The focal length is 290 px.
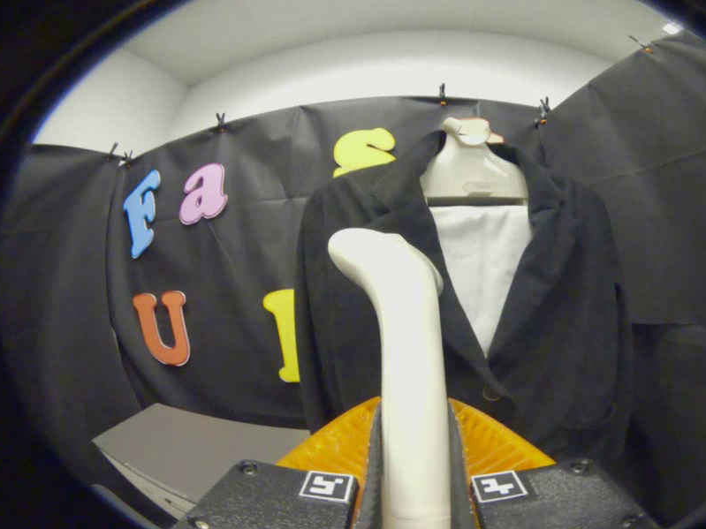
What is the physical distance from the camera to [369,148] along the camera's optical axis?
0.804 meters

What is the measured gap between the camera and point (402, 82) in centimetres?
82.8

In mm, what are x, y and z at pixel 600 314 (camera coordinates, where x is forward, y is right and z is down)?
(242, 294, 65)

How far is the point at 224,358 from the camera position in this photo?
2.672ft

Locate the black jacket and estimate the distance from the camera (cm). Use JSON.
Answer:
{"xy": [555, 318], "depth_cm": 24.9}

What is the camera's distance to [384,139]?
0.804 meters

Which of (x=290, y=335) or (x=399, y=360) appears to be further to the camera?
(x=290, y=335)

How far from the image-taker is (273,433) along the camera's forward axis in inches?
18.96

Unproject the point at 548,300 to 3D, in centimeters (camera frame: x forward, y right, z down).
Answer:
(25.1, 20.7, 4.2)

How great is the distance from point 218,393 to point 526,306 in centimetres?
98.4

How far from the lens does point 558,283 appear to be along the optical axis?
254mm

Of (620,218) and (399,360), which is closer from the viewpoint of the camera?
(399,360)

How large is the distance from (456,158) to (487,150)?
0.050 meters

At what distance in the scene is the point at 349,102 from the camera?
82.9 cm

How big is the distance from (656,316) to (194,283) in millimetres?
1241

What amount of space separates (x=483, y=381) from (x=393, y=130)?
851 mm

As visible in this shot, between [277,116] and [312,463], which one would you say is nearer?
[312,463]

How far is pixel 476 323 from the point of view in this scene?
265mm
